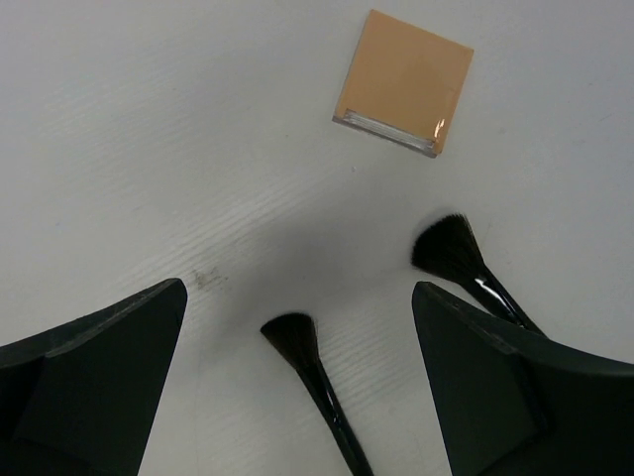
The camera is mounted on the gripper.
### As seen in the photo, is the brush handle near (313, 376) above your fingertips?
no

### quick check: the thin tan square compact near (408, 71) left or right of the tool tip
right

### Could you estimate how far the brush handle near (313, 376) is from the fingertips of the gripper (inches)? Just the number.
3.5

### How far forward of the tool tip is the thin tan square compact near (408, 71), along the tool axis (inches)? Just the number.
5.3

